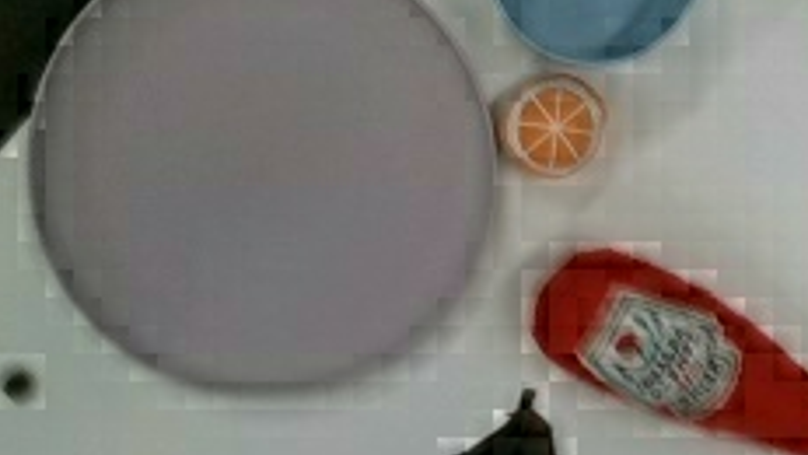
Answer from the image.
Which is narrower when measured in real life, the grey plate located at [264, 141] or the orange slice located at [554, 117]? orange slice
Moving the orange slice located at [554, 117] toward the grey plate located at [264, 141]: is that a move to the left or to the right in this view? left
